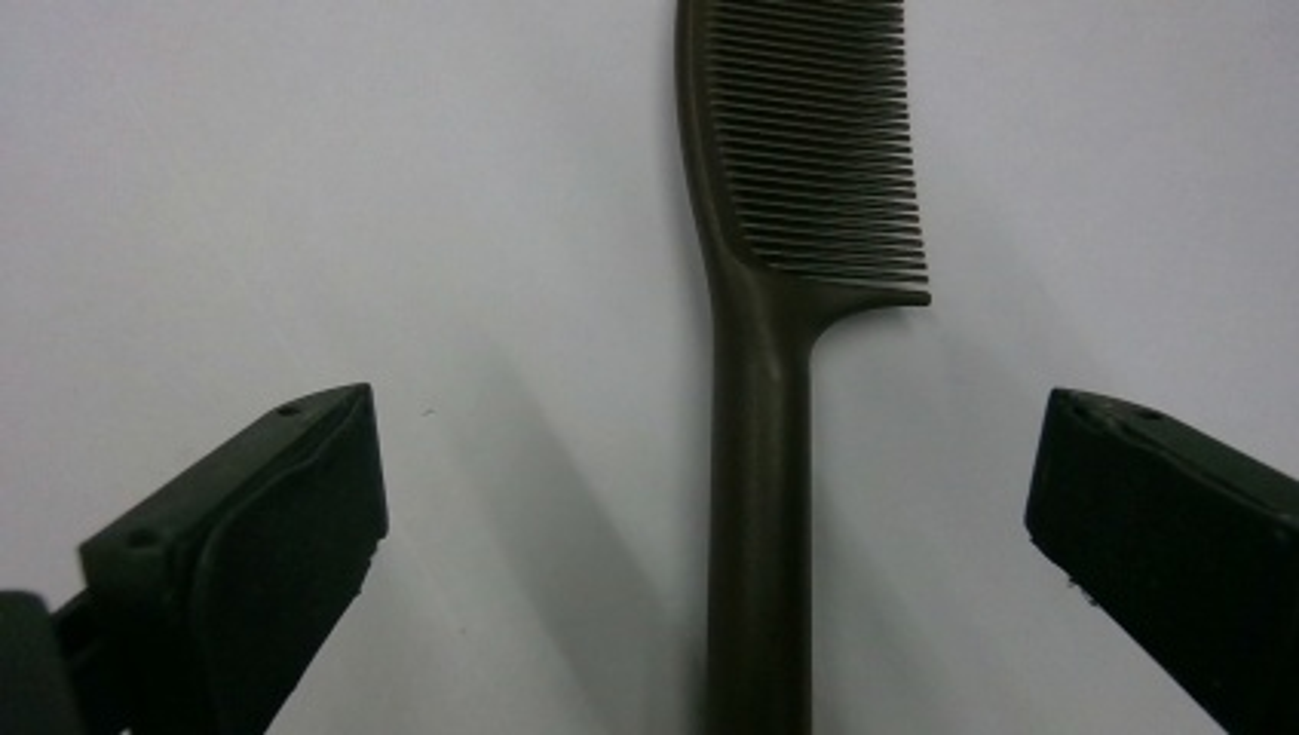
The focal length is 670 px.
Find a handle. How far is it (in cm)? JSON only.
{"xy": [761, 546], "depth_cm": 12.0}
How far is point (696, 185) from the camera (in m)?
0.134
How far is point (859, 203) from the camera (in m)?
0.138
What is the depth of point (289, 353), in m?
0.132
